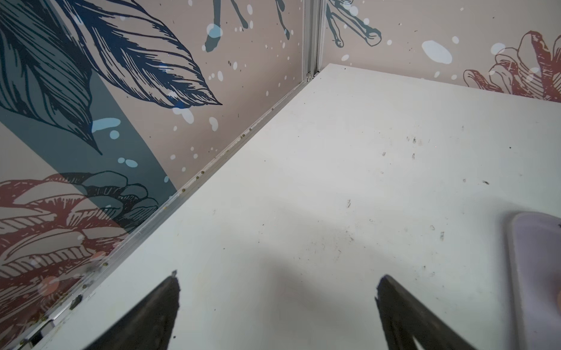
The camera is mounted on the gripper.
The spot at pixel (312, 44) — depth, in cm? Round it.
Answer: It's roughly 51 cm from the lens.
Which is farther from the spot the photo was taken from, the spot at pixel (405, 224) or the spot at pixel (497, 335)?
Answer: The spot at pixel (405, 224).
Please report the distance between the lens and the spot at pixel (318, 271). Answer in cm. Round it.
Answer: About 21 cm from the camera.
What's the depth of the spot at pixel (515, 166) in this frame, in cm? Round it.
Answer: Roughly 28 cm from the viewpoint.
